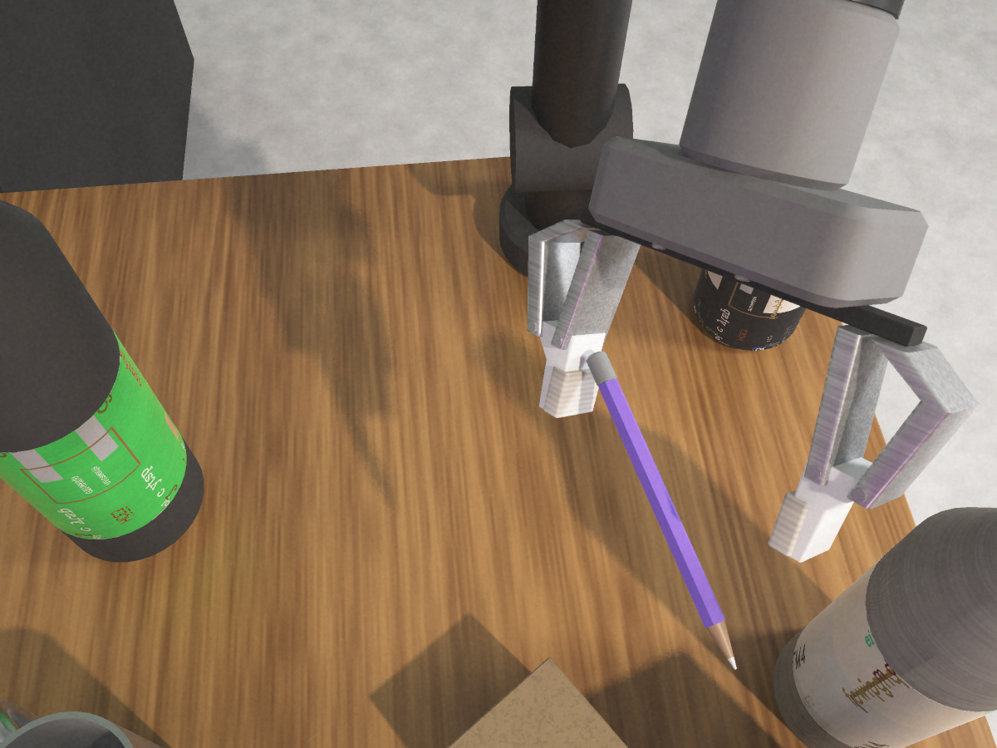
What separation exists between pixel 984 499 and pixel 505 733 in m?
1.178

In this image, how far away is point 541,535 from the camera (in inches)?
22.34

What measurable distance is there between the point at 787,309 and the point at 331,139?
52.14 inches

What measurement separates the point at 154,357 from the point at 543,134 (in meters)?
0.312

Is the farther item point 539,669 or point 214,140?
point 214,140

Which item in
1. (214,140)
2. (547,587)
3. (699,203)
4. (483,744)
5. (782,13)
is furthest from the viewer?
(214,140)

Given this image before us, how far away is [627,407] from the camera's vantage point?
1.130ft

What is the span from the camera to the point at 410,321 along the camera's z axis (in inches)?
25.61

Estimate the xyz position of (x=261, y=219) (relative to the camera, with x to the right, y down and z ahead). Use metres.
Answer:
(-0.184, -0.120, 0.698)

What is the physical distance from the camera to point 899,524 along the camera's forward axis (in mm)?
573

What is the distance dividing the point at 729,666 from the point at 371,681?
21.0 cm

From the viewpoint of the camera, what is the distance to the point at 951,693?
0.360 meters

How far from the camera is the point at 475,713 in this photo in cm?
51.2

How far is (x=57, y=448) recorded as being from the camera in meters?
0.431

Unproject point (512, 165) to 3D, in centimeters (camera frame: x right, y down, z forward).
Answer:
(0.9, -14.2, 61.4)

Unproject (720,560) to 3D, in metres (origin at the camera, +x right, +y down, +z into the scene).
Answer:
(0.139, 0.116, 0.560)

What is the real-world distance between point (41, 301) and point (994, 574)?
0.386 m

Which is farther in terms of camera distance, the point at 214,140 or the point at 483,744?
the point at 214,140

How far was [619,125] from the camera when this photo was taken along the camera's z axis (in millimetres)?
568

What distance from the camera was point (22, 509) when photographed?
57.3 centimetres

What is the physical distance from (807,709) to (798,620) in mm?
73

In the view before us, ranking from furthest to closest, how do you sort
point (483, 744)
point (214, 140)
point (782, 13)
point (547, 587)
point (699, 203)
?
point (214, 140)
point (547, 587)
point (483, 744)
point (699, 203)
point (782, 13)

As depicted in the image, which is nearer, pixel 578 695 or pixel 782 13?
pixel 782 13
